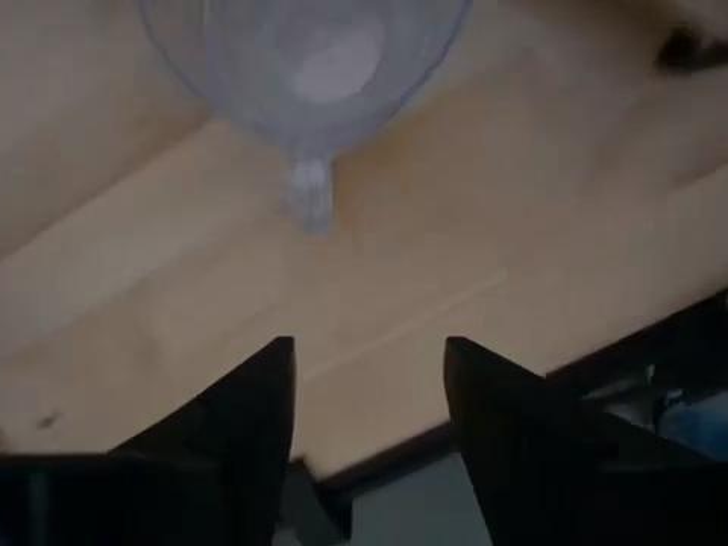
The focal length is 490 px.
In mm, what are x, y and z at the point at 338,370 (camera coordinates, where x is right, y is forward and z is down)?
(-14, 265, 53)

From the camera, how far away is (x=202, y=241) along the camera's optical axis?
0.247 metres

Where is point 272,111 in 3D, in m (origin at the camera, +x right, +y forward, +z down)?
(-0.044, 0.230, -0.076)

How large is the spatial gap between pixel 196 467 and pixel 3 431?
1.011 feet

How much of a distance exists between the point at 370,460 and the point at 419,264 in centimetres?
11.7

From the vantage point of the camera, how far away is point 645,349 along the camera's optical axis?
0.255 metres

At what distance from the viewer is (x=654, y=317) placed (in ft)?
0.837

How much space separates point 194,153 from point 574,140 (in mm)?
179

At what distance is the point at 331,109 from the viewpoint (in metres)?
0.229

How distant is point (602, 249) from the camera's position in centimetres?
24.6

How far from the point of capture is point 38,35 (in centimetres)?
22.3

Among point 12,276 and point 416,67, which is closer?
point 416,67

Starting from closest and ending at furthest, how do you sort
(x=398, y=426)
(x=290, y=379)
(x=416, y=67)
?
(x=290, y=379)
(x=416, y=67)
(x=398, y=426)

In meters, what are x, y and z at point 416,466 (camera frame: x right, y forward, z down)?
(0.029, 0.279, 0.109)

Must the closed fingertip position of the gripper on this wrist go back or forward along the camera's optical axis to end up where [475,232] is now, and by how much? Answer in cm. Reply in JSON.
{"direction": "forward", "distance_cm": 13.5}

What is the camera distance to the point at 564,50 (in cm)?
22.3

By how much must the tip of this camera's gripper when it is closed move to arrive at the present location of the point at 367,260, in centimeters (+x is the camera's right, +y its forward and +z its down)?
(-0.1, 13.9, -2.7)

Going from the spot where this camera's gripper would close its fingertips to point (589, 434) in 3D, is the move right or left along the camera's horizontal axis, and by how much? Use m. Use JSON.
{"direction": "right", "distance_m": 0.026}

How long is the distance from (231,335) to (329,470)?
0.098 m

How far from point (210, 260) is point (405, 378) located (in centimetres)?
12.1

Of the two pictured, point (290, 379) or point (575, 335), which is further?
point (575, 335)

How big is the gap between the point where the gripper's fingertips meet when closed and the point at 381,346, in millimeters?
152

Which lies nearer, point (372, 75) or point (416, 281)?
point (372, 75)

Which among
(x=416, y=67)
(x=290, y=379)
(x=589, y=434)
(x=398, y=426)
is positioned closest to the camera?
(x=589, y=434)

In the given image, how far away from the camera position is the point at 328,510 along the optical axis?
0.925ft

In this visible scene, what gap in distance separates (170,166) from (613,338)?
0.240m

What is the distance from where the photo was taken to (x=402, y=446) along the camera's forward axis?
0.907 feet
